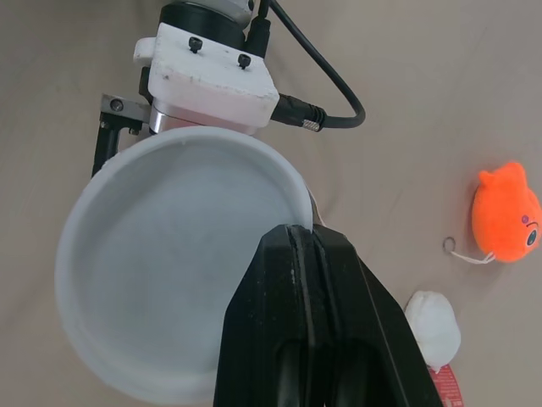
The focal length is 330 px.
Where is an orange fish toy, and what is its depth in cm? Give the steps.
Position in the image: (507, 213)
Endpoints: (480, 263), (526, 175)
Size in pixels = sqrt((526 - 480)^2 + (263 - 175)^2) = 99 px
True size: about 10.7 cm
Depth = focal length * true size / size in pixels = 330 * 10.7 / 99 = 35.7 cm
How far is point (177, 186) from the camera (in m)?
0.097
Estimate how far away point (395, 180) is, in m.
0.315
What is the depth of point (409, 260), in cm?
32.9
